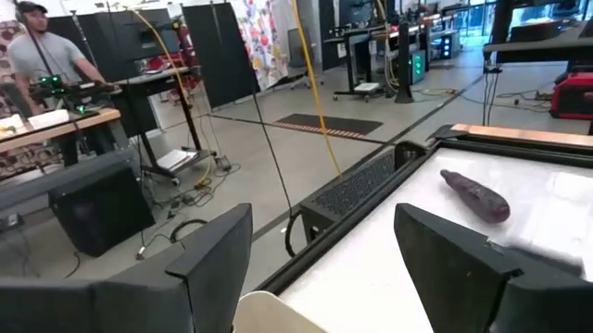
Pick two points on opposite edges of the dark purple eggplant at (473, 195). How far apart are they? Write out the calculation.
Physical size ~ 3.9 cm
Edges: (467, 205), (480, 185)
Size in the image = sqrt((480 - 467)**2 + (205 - 185)**2) = 24 px
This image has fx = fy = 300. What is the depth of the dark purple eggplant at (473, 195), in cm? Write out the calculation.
Distance = focal length * physical size / size in the image = 300 * 3.9 / 24 = 48.8 cm
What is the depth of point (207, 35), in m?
4.958
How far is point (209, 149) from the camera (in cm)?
334.2
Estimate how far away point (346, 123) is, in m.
3.664
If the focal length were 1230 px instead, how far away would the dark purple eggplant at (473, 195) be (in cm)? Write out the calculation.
Distance = focal length * physical size / size in the image = 1230 * 3.9 / 24 = 199.9 cm
